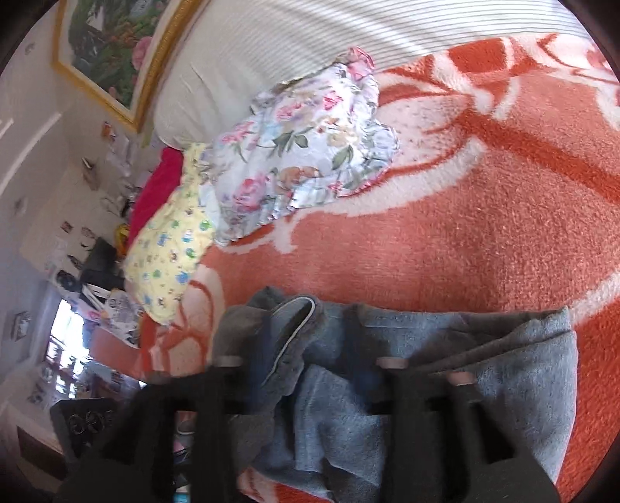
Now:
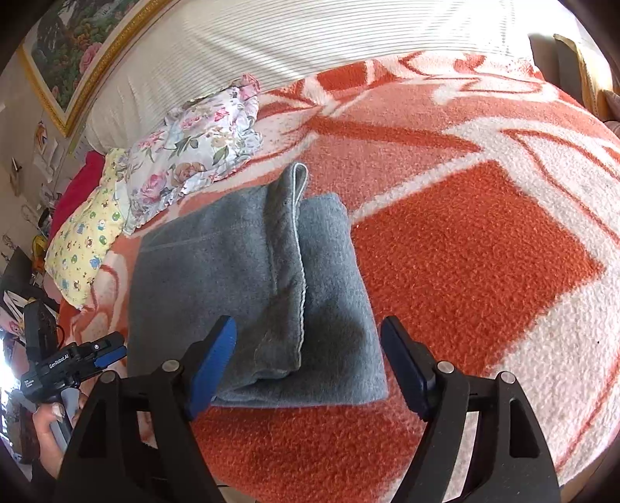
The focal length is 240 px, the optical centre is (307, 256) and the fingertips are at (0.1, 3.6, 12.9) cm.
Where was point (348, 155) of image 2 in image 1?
[546, 200]
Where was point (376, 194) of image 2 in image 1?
[588, 289]
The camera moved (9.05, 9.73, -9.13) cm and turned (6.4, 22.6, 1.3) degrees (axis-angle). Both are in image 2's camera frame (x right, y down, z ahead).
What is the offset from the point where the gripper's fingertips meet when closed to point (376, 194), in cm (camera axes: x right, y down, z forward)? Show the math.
In image 1: (588, 289)
Lens distortion: too large to triangulate
Estimated depth ≈ 23.7 cm
Right of the camera ≈ 7.2 cm
Down from the camera ≈ -6.5 cm
From the fingertips = (right, down, depth) - fingertips = (7.2, -6.5, 23.7) - (0.1, 3.6, 12.9) = (7.1, -10.1, 10.8) cm
Is that point where the fingertips would close? no
